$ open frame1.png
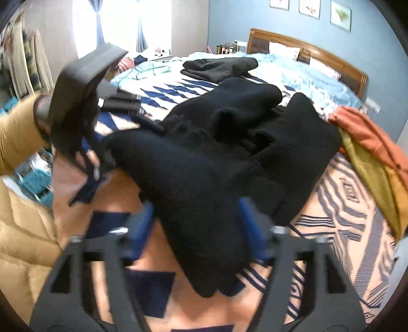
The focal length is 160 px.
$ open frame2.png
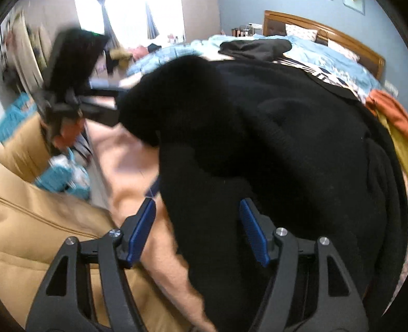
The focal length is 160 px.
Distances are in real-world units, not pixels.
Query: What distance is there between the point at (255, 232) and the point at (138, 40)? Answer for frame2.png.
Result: It comes to 2701 mm.
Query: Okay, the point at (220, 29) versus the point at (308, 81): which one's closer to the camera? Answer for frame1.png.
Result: The point at (308, 81) is in front.
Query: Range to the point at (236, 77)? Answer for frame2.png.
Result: 272 mm or so.
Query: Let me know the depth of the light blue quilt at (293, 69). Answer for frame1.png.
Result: Roughly 1094 mm from the viewpoint.
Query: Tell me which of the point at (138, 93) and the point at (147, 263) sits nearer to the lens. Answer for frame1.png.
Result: The point at (147, 263), it seems.
